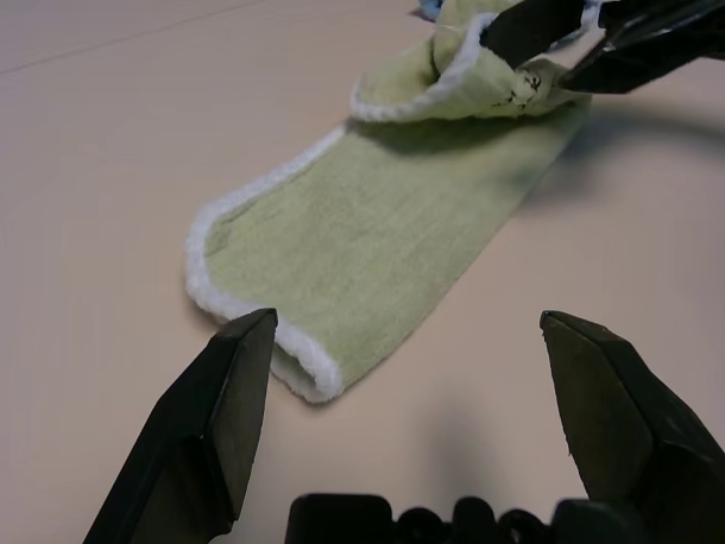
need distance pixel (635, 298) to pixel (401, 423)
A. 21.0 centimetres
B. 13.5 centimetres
B
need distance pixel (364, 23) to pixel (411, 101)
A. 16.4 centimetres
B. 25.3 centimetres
B
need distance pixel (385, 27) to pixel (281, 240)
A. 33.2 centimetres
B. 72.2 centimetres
A
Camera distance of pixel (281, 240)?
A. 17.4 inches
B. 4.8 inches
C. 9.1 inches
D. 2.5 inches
C
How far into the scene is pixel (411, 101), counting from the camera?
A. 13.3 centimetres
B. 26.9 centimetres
B
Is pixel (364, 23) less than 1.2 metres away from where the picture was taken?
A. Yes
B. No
A
